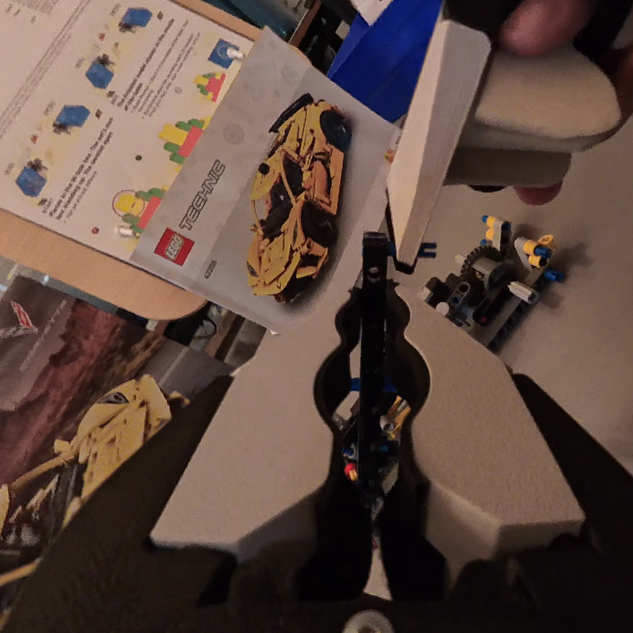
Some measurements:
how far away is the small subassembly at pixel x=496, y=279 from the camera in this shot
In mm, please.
237 mm
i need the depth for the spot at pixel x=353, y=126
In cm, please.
48.6 cm
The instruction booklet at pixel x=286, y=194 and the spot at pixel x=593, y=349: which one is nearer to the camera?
the spot at pixel x=593, y=349
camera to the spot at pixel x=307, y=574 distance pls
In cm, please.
18.2 cm
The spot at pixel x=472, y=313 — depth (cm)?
24.4 cm
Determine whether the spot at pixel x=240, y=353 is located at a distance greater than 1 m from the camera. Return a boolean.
true
